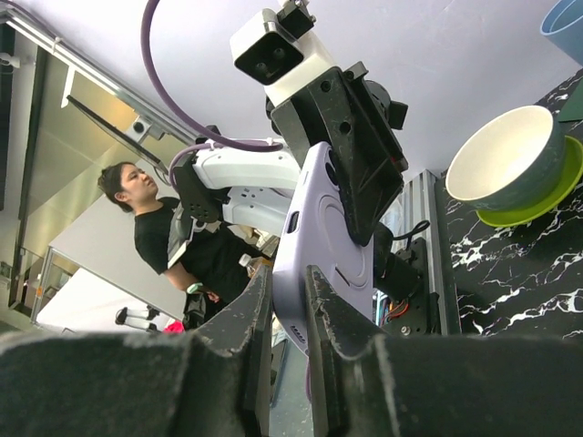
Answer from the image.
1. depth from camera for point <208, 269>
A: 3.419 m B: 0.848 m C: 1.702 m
C
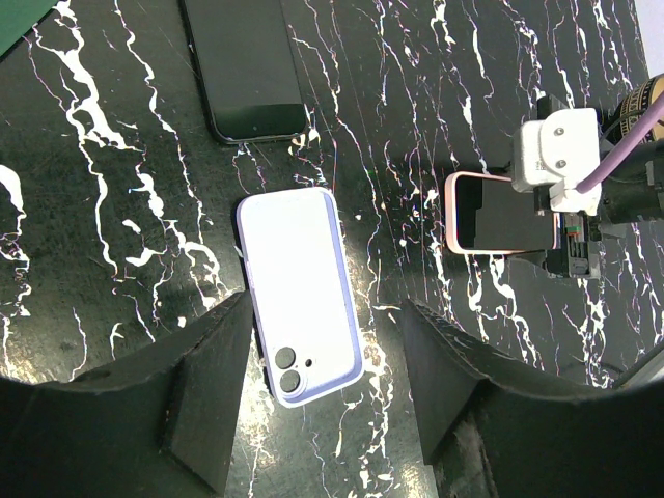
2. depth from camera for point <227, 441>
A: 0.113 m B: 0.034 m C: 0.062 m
A
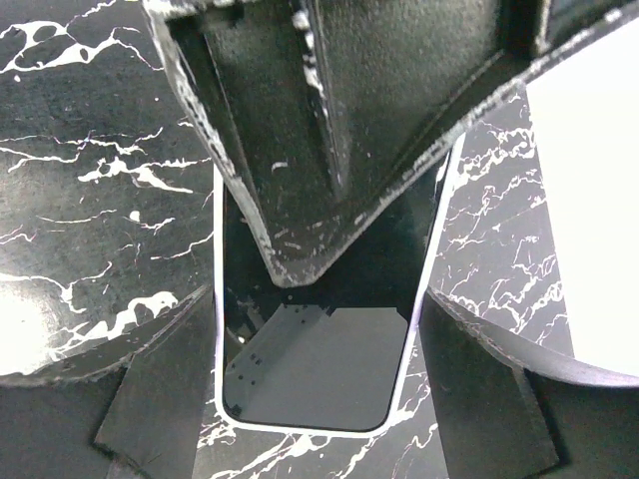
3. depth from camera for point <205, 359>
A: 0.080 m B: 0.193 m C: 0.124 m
C
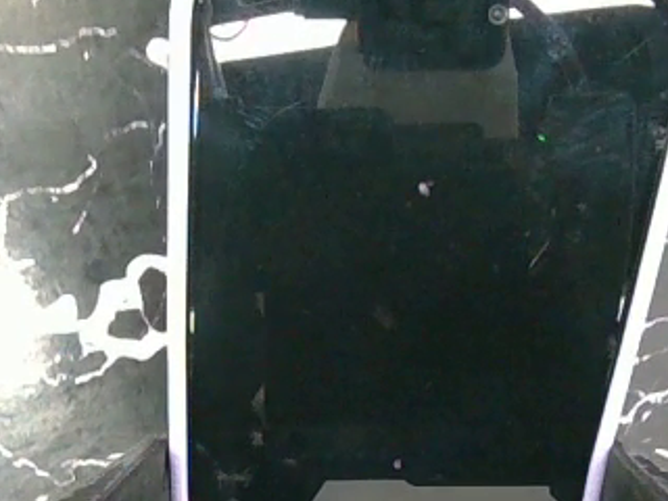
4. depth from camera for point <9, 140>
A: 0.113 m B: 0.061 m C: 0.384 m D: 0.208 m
D
